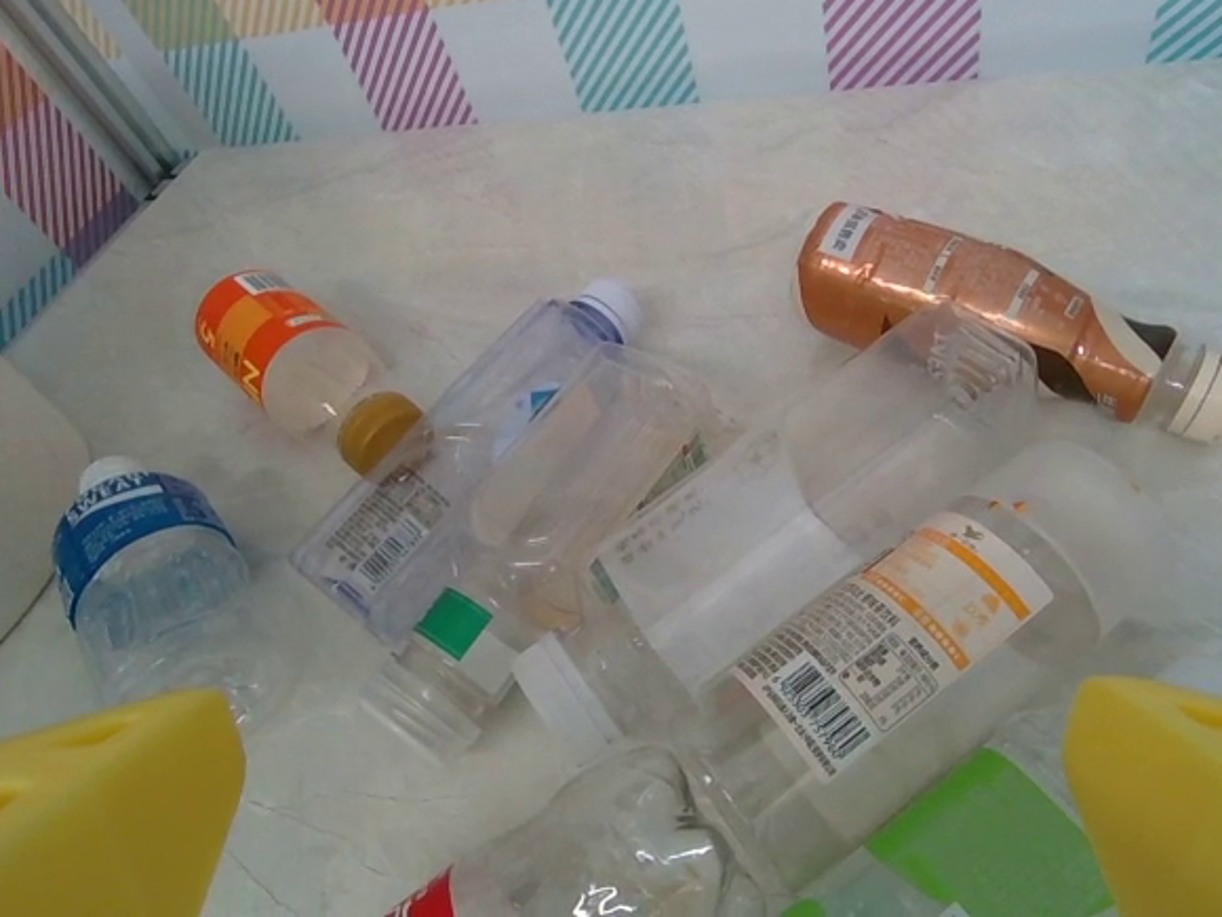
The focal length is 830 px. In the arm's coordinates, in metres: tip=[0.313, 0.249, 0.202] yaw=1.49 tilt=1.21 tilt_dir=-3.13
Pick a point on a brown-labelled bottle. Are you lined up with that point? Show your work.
Brown-labelled bottle: at (871, 264)
Going straight down, the gripper lands: below the picture
Error right in the picture ≈ 0.061 m
Error up in the picture ≈ 0.220 m
Picture right, in the arm's axes = (cos(yaw), sin(yaw)) = (cos(1.49), sin(1.49)) = (0.081, 0.997)
Picture up, in the arm's axes = (-sin(yaw), cos(yaw)) = (-0.997, 0.081)
Move = error right × picture right + error up × picture up = 0.061 × (0.081, 0.997) + 0.220 × (-0.997, 0.081) = (-0.214, 0.079) m
New position = tip + move = (0.313, 0.249) + (-0.214, 0.079) = (0.099, 0.328) m
Distance to move = √((-0.214)² + 0.079²) = 0.228 m
Lined up (within 0.02 m)? 0.228 ≥ 0.02, so no
